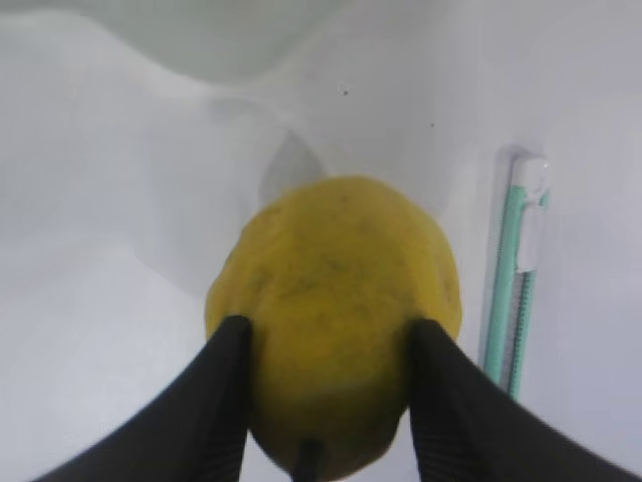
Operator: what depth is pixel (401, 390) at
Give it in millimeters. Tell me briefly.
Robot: Pixel (401, 390) is at a depth of 103 mm.
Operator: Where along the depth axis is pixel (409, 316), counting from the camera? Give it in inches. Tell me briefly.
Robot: Pixel (409, 316) appears at a camera distance of 4.4 in.
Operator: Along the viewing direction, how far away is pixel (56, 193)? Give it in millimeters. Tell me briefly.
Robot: The z-distance from the camera to pixel (56, 193) is 189 mm.
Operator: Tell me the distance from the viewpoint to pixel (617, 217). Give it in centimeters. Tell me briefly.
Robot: Pixel (617, 217) sits 22.7 cm from the camera.
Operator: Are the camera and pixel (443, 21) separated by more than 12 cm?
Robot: yes
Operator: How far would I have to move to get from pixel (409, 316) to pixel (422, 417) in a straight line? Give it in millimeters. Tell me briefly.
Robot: The direct distance between pixel (409, 316) and pixel (422, 417) works out to 21 mm.
